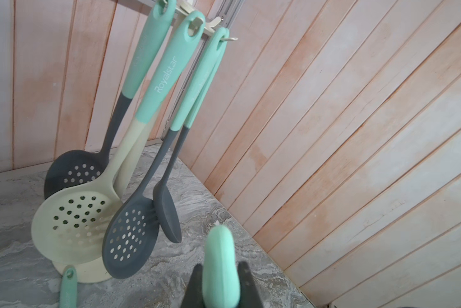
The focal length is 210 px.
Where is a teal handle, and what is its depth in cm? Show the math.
Location: (182, 44)
Edges: (145, 123), (198, 11)
Apparent size = √((198 − 145)² + (123 − 11)²) = 124 px
Actual size ≈ 10.8 cm
Distance = focal length × actual size ÷ apparent size = 210 × 10.8 ÷ 124 = 18.3 cm
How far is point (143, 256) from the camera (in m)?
0.312
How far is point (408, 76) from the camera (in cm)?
44.4
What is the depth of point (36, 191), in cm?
39.5
